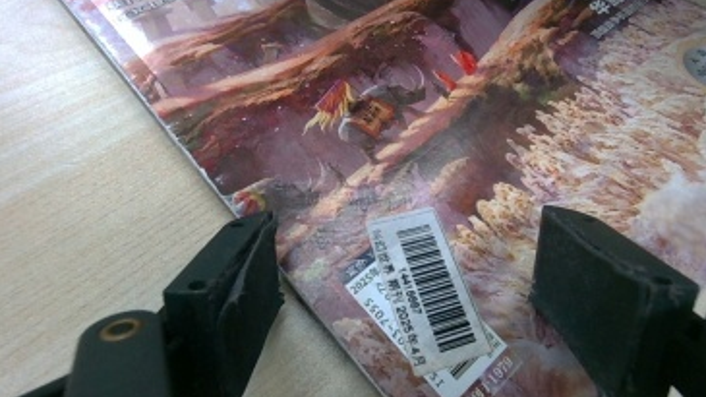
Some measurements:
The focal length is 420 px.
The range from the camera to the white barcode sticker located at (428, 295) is 4 inches.
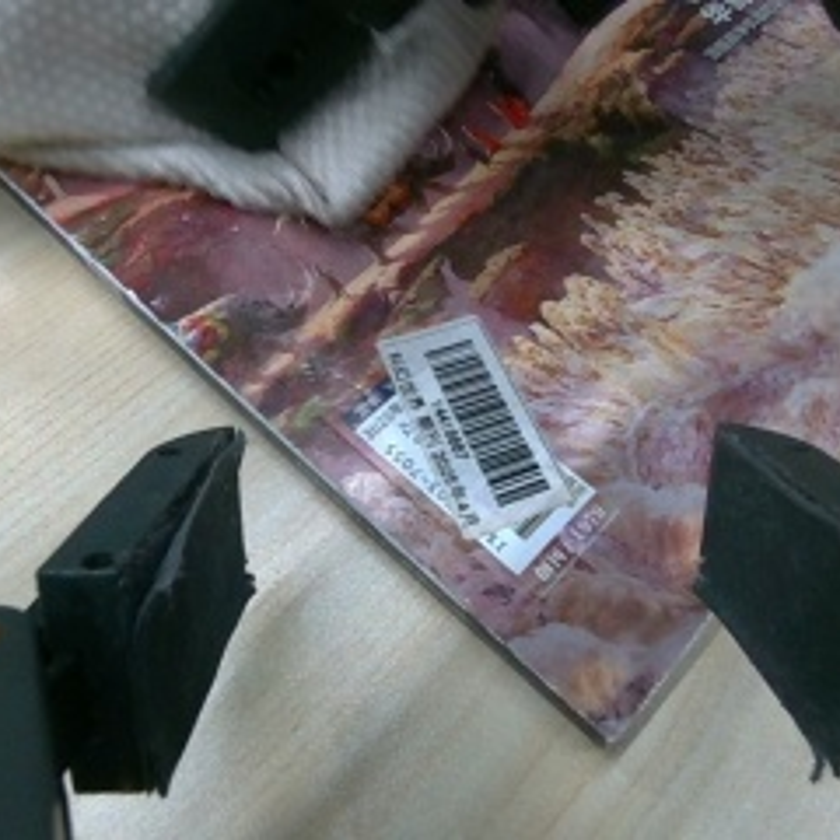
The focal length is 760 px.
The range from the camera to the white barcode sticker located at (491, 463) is 5 inches.
